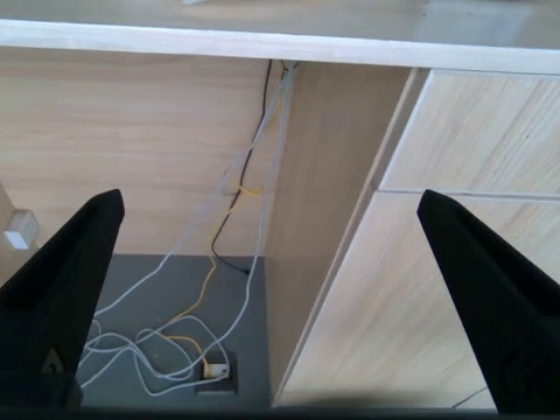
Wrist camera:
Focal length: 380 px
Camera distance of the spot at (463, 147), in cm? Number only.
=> 37.3
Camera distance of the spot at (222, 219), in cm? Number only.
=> 111.7
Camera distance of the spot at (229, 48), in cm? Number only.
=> 28.6
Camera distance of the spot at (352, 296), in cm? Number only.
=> 56.5
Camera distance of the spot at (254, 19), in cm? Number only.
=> 29.1
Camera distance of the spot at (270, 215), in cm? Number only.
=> 109.5
